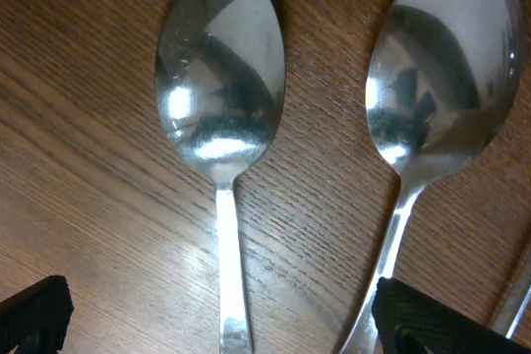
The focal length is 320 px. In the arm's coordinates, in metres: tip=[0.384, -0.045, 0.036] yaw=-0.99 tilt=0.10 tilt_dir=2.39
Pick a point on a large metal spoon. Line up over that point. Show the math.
Large metal spoon: at (442, 83)
Going straight down, the gripper lands at: (229, 211)
Offset right in the picture ≈ 0.066 m
Offset up in the picture ≈ 0.056 m
Picture right, in the arm's axes = (cos(yaw), sin(yaw)) = (cos(-0.99), sin(-0.99)) = (0.549, -0.836)
Picture up, in the arm's axes = (-sin(yaw), cos(yaw)) = (0.836, 0.549)
Move = offset right × picture right + offset up × picture up = 0.066 × (0.549, -0.836) + 0.056 × (0.836, 0.549) = (0.083, -0.024) m
New position = tip + move = (0.384, -0.045) + (0.083, -0.024) = (0.467, -0.069) m
Length of the move = √(0.083² + (-0.024)²) = 0.086 m
Lined up before the move (within 0.02 m)? 0.086 ≥ 0.02, so no
